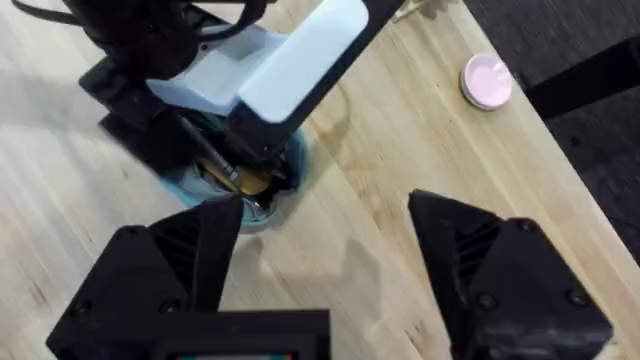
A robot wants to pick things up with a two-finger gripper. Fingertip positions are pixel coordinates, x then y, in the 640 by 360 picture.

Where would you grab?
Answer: [[465, 58], [498, 110]]

